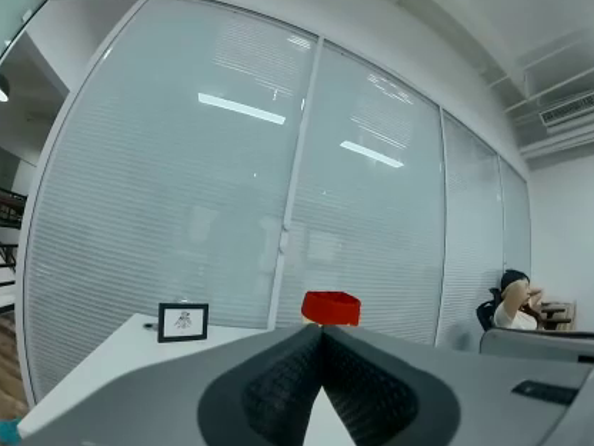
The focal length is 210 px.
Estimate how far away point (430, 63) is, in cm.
159.5
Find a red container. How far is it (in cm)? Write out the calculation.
Position in the image: (331, 308)
Edges: (301, 306), (360, 309)
Apparent size = sqrt((360 - 301)^2 + (309 - 306)^2) = 59 px
Actual size: about 16.7 cm
Depth = focal length * actual size / apparent size = 210 * 16.7 / 59 = 59.4 cm
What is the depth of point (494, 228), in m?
1.643
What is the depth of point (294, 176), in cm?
90.2
